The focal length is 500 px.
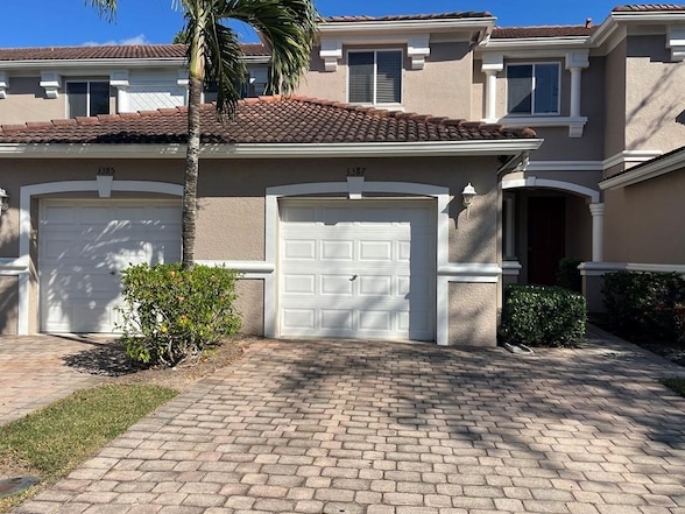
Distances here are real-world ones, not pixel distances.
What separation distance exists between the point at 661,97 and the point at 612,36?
1.96m

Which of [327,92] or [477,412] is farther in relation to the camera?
[327,92]

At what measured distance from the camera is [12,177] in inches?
348

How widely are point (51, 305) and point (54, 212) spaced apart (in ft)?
5.54

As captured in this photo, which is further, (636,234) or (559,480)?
(636,234)

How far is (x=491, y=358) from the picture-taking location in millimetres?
7321

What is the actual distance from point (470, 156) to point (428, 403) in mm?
4396

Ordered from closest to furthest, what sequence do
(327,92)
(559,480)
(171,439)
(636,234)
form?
(559,480)
(171,439)
(636,234)
(327,92)

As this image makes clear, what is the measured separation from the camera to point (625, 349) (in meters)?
8.05

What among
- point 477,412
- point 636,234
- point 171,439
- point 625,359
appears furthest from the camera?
point 636,234

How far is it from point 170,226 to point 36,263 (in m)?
2.54

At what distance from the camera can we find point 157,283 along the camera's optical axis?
20.5 ft

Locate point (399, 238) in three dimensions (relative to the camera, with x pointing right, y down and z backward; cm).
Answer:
(97, -32, -848)

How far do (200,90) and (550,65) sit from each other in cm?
1004

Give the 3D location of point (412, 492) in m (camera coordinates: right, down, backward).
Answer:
(0.49, 1.62, -3.41)

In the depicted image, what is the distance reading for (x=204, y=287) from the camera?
257 inches

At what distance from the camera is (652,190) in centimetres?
1028

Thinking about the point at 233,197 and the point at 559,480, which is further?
the point at 233,197

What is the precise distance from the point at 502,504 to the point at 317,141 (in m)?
6.16

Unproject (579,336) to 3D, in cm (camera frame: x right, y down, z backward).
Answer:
(389, 130, -810)

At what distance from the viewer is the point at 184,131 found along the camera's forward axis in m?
8.91

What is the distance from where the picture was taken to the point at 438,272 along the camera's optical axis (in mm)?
8142

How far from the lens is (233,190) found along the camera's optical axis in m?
8.57
